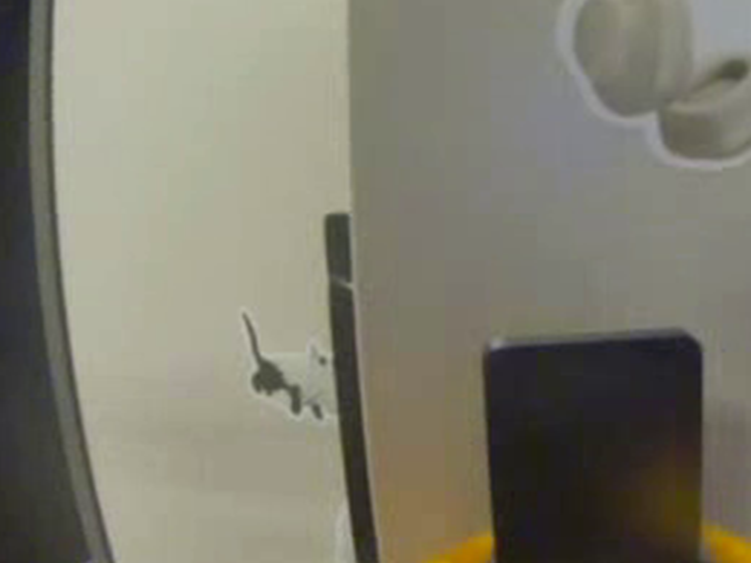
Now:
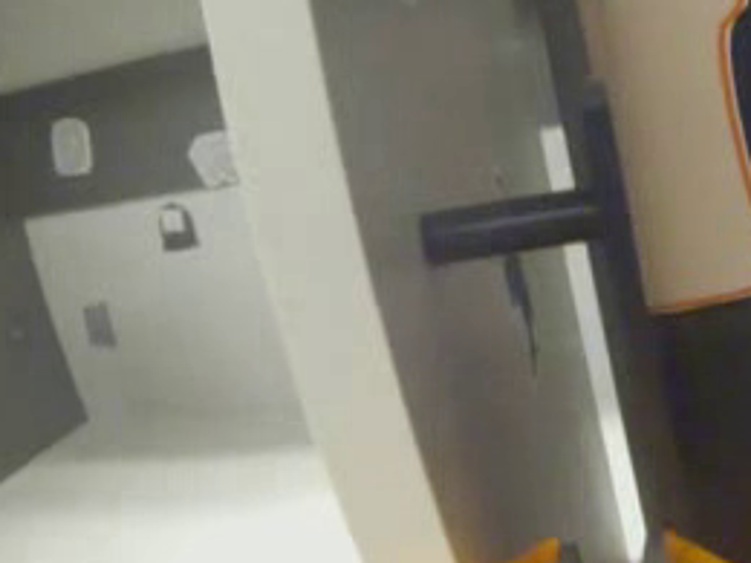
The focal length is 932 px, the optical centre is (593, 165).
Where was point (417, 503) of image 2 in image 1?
moved
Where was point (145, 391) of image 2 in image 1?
hidden
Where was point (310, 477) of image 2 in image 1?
out of view
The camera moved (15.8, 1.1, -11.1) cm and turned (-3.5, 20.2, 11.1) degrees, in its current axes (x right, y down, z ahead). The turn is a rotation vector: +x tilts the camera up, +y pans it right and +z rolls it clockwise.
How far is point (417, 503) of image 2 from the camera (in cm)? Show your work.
Same point in image 1: it moved, so can't triangulate
Depth by eye ≈ 12.5 cm
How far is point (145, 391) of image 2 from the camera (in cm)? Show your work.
Same point in image 1: hidden, so can't triangulate
Depth by eye ≈ 75.4 cm
